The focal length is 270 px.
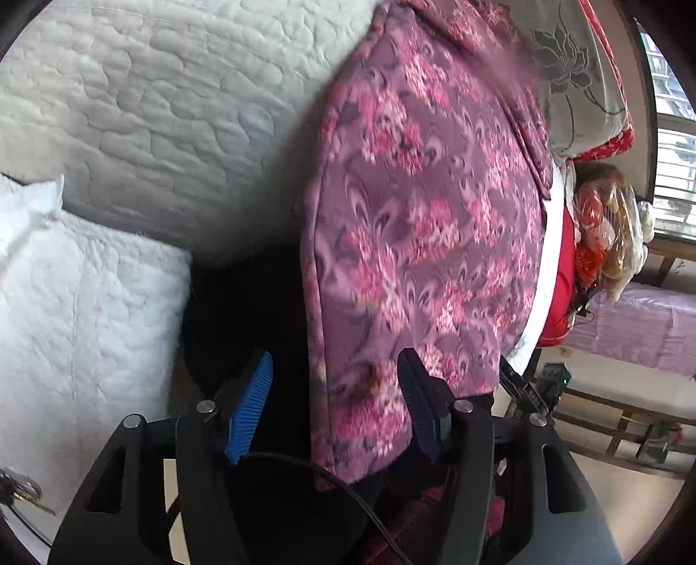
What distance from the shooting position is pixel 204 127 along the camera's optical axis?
0.115 m

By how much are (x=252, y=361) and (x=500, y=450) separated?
96 mm

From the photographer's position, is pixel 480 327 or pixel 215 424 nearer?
pixel 215 424

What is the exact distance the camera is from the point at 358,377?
0.123m

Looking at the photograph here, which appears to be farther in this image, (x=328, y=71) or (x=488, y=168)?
(x=488, y=168)

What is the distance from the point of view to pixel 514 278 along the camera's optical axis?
30.3 cm

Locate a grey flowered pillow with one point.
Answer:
(578, 73)

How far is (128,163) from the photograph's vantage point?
0.101 metres

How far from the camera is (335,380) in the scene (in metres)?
0.118

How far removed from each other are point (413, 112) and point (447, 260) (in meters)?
0.126

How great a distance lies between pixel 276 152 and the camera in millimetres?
145

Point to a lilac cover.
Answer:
(644, 321)

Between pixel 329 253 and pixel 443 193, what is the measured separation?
0.392 feet

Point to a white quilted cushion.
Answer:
(65, 304)

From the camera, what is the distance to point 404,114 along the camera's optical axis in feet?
0.473

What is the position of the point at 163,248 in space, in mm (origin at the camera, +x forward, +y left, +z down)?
(146, 112, -23)

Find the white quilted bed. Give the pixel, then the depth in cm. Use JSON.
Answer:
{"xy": [165, 109], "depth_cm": 9.5}

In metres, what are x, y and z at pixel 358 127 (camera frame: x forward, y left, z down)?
(0.129, -0.012, -0.086)

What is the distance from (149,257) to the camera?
0.452 ft

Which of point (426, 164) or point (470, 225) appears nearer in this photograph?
point (426, 164)

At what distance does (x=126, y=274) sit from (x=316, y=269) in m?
0.118
